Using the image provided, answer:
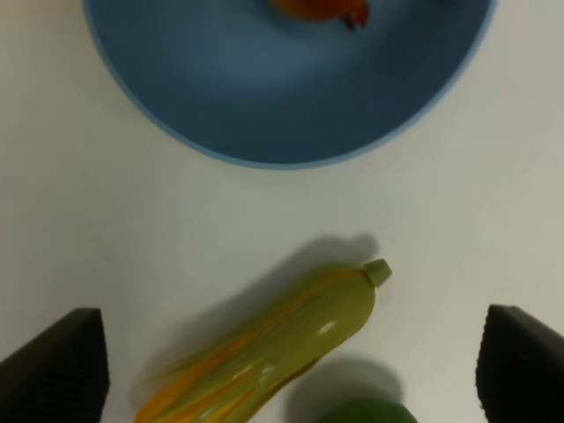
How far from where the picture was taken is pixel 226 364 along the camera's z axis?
13.04 inches

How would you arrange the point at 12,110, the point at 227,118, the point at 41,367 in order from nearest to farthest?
the point at 41,367 → the point at 227,118 → the point at 12,110

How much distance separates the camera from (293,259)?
35.6 centimetres

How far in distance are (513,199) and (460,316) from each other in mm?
83

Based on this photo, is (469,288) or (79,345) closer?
(79,345)

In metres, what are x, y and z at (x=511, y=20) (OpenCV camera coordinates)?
(0.140, -0.118, 0.335)

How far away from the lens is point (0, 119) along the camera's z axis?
14.28 inches

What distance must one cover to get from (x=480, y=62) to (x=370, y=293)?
16.0cm

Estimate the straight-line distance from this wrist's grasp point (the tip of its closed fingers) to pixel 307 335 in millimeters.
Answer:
201

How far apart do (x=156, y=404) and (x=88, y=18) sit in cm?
22.9

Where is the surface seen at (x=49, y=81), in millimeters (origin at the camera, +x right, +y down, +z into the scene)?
(-155, -86, 358)

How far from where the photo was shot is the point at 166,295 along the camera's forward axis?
0.365 metres

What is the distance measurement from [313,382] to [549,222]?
0.606 feet

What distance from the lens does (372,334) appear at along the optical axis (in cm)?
35.7

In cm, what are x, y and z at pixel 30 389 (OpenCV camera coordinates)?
(-4.0, 2.8, 8.7)

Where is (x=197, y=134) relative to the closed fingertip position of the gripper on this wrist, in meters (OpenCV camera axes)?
(-0.047, -0.070, 0.158)

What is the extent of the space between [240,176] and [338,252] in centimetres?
8.2

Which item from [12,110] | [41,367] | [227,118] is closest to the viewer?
[41,367]

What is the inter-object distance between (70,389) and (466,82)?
307 millimetres

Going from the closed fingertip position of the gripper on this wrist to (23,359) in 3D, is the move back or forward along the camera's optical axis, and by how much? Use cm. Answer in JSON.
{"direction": "back", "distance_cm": 2.7}

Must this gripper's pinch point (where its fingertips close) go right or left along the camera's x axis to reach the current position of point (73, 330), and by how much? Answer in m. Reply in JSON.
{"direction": "left", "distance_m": 0.042}

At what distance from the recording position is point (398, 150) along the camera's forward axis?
346mm

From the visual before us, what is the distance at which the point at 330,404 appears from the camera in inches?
14.31

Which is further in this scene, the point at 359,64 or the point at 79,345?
the point at 359,64

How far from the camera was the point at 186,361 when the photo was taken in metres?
0.361

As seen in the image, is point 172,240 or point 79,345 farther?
point 172,240

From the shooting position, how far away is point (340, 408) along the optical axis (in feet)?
1.157
